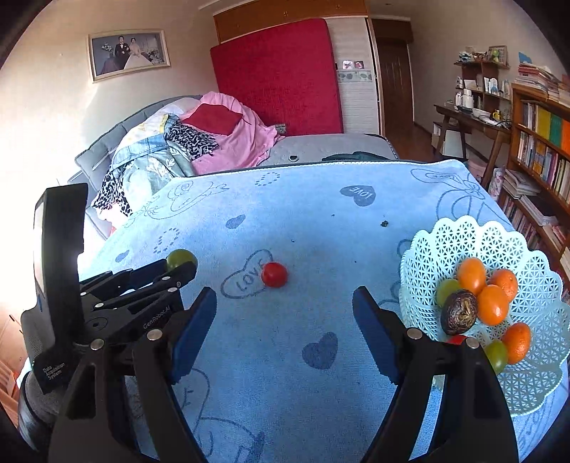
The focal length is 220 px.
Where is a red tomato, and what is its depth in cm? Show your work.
Position in the image: (274, 274)
Opposite edges: (261, 274), (287, 274)
Apparent span = 287 − 261 = 26 px
Actual span ≈ 2.9 cm
Depth = focal length × actual span / apparent span = 220 × 2.9 / 26 = 24.5 cm
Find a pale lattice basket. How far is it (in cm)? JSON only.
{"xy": [434, 256], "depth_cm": 18.4}
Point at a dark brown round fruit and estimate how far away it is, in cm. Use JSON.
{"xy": [458, 317], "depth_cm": 12.6}
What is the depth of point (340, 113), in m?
2.600
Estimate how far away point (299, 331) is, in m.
0.193
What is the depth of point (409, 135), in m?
3.145
